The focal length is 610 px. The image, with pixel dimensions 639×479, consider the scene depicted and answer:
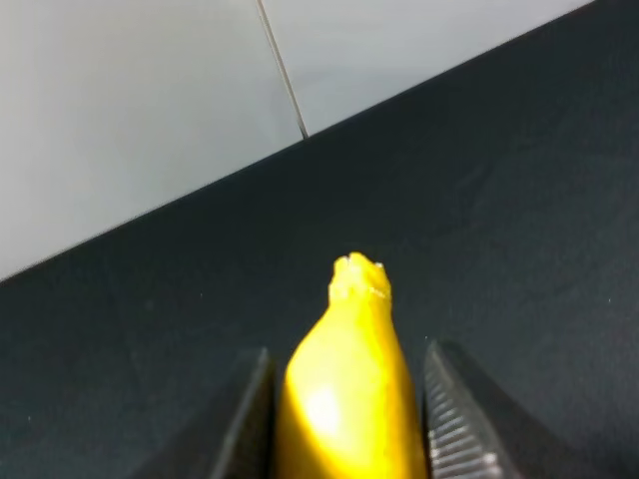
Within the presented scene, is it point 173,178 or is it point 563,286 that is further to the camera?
point 173,178

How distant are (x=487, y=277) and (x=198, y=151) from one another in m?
0.207

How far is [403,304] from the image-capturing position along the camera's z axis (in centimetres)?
34.4

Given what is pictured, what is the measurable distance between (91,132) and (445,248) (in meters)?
0.224

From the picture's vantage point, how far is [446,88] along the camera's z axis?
403 millimetres

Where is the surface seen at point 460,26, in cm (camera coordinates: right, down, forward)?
(9.7, -14.4, 42.0)

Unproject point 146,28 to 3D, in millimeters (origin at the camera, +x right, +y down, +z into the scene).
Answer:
(-94, -113, 332)

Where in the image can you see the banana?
(349, 389)

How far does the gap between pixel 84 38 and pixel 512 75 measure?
0.259m

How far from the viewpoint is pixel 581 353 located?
31.0 centimetres

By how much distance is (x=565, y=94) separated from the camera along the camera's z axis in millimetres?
378

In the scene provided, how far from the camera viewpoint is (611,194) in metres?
0.339

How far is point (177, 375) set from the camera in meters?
0.352

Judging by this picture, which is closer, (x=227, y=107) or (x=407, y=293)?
(x=407, y=293)

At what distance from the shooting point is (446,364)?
9.3 cm

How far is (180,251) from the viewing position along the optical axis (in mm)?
394

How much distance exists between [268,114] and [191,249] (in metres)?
0.105

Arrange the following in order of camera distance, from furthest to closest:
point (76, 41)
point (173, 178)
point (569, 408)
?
point (173, 178) > point (76, 41) > point (569, 408)
